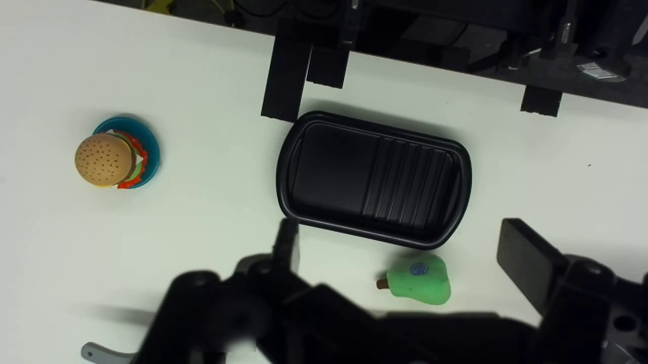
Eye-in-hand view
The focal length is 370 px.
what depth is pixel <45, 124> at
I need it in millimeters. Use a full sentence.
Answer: The depth of pixel <45, 124> is 526mm.
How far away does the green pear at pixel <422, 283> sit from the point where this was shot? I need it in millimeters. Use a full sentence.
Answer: The range from the camera to the green pear at pixel <422, 283> is 489mm.
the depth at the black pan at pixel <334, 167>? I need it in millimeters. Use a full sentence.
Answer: From the viewpoint of this photo, the black pan at pixel <334, 167> is 525mm away.
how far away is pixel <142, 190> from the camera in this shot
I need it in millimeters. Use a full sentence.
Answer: From the lens, pixel <142, 190> is about 539mm away.
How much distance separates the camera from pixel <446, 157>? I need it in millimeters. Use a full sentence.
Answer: The z-distance from the camera to pixel <446, 157> is 517mm.
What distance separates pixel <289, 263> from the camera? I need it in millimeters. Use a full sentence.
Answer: Pixel <289, 263> is at a depth of 124mm.
